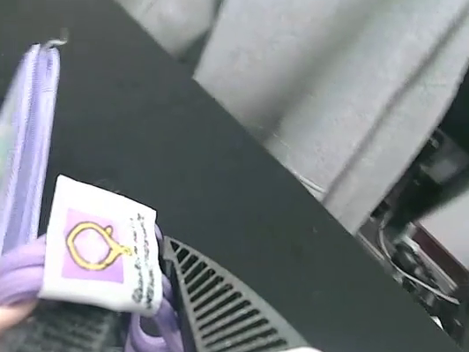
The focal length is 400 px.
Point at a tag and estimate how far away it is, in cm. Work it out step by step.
Location: (101, 242)
Endpoints: (47, 235), (158, 255)
Size in the image = √((158 - 47)² + (255 - 235)²) = 113 px
True size ≈ 2.9 cm
Distance from the camera = focal length · true size / size in the image = 400 · 2.9 / 113 = 10.3 cm
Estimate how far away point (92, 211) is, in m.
0.104
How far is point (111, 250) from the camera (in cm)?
10.0
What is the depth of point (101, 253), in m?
0.098
